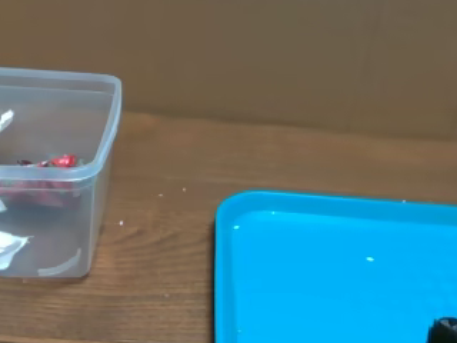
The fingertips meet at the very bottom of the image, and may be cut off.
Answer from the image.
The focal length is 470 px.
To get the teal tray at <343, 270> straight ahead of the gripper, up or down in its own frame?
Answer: Down.
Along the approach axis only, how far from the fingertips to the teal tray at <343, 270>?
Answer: Around 0.228 m.
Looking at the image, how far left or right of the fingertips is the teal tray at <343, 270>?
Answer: 0.109 m to the right.
